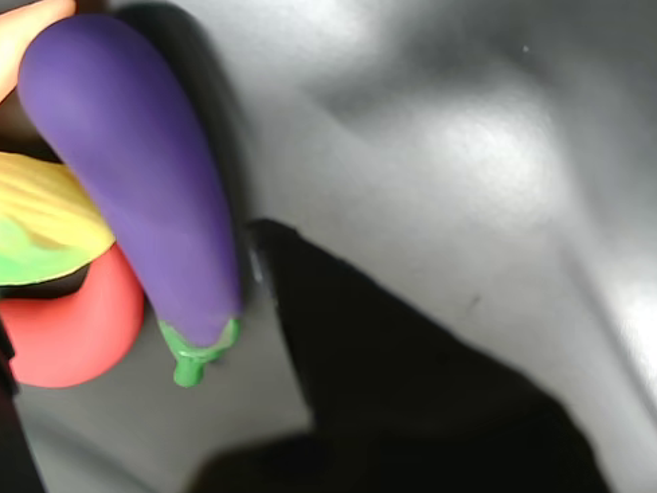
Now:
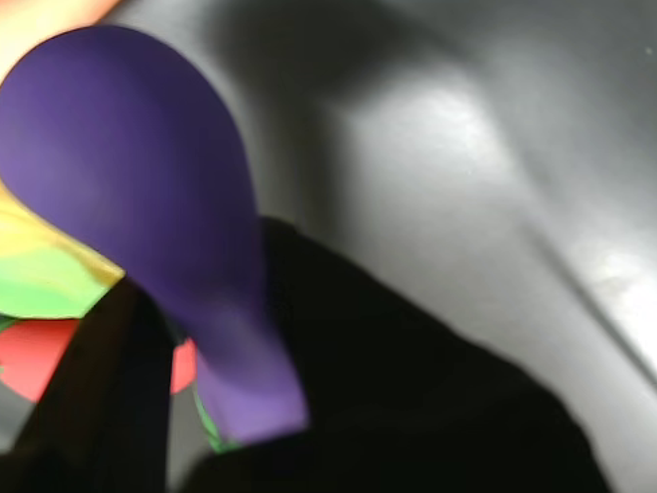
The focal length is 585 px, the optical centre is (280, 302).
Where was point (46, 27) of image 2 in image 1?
[8, 51]
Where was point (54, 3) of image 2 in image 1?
[13, 31]
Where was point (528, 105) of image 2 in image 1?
[401, 110]
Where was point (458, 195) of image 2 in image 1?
[344, 196]
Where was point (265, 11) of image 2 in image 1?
[175, 36]
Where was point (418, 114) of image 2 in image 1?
[302, 122]
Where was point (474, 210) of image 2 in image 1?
[361, 210]
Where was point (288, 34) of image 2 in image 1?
[193, 55]
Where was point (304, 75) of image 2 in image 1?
[207, 90]
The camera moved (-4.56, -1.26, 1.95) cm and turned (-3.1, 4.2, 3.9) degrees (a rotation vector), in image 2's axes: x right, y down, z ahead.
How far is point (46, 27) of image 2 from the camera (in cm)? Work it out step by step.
Same point in image 1: (8, 51)
Lens distortion: too large to triangulate
Estimated depth ≈ 12.6 cm
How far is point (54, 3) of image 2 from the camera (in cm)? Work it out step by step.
Same point in image 1: (13, 31)
Lens distortion: too large to triangulate
Estimated depth ≈ 12.3 cm
